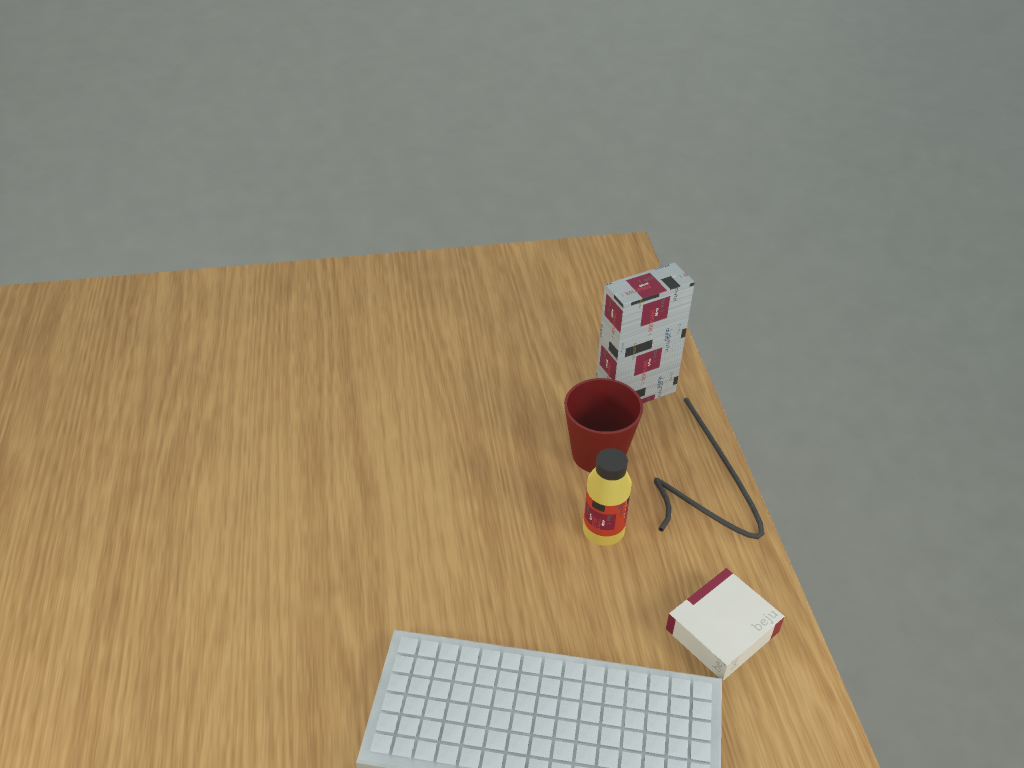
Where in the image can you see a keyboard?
(534,710)

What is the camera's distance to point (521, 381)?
1.191 metres

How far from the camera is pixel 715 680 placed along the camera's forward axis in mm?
895

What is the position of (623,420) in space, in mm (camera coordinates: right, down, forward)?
(122, 40, 1097)

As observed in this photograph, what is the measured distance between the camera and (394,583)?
98.2 cm

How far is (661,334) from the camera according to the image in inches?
43.30

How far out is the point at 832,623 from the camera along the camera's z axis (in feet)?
5.857

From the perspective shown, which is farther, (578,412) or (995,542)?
(995,542)

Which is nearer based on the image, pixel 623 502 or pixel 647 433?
pixel 623 502

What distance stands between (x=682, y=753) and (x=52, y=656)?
1.878ft

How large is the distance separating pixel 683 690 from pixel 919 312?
5.900 feet

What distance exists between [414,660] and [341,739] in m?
0.091

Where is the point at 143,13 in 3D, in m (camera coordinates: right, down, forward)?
(-1.313, -1.320, 3.578)

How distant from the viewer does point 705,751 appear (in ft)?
2.768

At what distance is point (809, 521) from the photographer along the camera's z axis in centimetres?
195.1

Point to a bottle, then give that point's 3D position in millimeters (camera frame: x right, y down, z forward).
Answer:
(607, 498), at (92, 110, 968)

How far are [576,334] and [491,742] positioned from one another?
55.5 cm

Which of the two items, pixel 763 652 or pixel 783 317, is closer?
pixel 763 652

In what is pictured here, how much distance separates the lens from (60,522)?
3.385 feet
